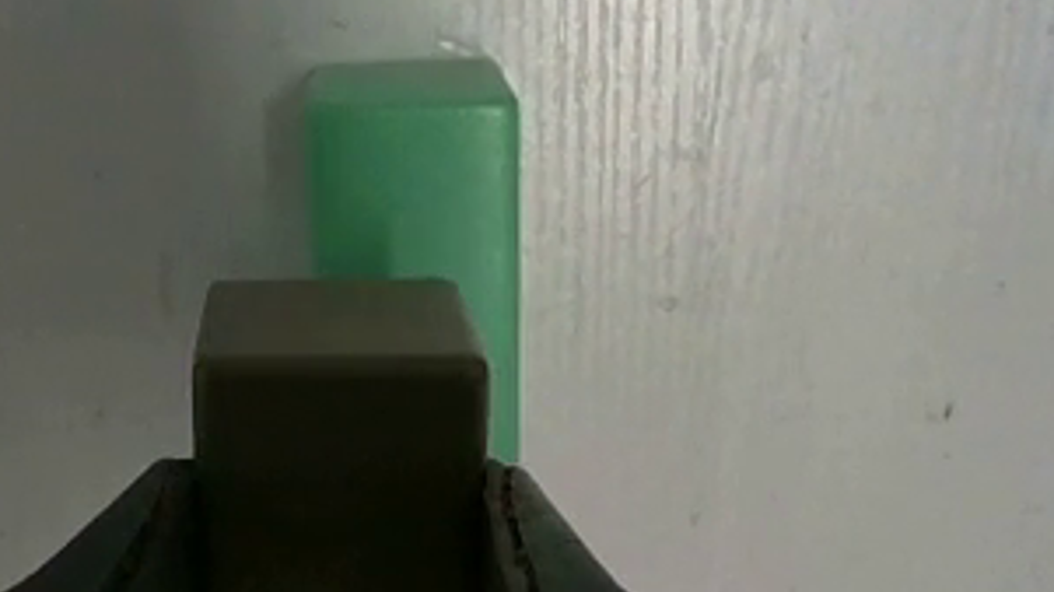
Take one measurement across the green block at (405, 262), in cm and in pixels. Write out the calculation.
Physical span ~ 2.9 cm
Edges: (313, 265), (520, 259)
Span in the image = sqrt((520 - 313)**2 + (265 - 259)**2) = 207 px
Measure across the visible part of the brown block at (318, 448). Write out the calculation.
Physical span ~ 2.9 cm
Edges: (197, 448), (484, 448)
Span in the image = 484 - 197 = 287 px
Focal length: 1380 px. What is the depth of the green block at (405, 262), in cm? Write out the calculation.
Distance = focal length * physical span / span in the image = 1380 * 2.9 / 207 = 19.3 cm
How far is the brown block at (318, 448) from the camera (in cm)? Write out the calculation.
Distance = focal length * physical span / span in the image = 1380 * 2.9 / 287 = 13.9 cm
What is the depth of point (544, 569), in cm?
11.2
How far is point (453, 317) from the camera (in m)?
0.149
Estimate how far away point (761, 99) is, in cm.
21.5
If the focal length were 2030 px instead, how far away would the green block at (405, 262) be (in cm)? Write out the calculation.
Distance = focal length * physical span / span in the image = 2030 * 2.9 / 207 = 28.4 cm
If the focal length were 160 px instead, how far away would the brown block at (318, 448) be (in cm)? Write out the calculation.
Distance = focal length * physical span / span in the image = 160 * 2.9 / 287 = 1.6 cm
